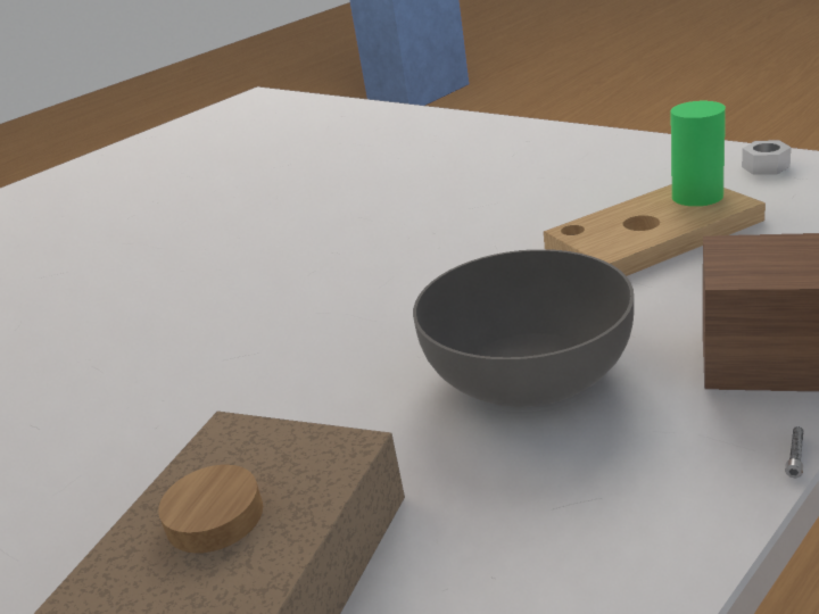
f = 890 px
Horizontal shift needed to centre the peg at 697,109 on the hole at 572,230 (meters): 0.10 meters
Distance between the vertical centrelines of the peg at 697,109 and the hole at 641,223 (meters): 0.06 meters
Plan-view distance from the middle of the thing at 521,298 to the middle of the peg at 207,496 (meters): 0.21 meters
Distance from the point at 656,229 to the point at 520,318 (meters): 0.14 meters
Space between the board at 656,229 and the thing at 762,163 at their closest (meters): 0.06 meters
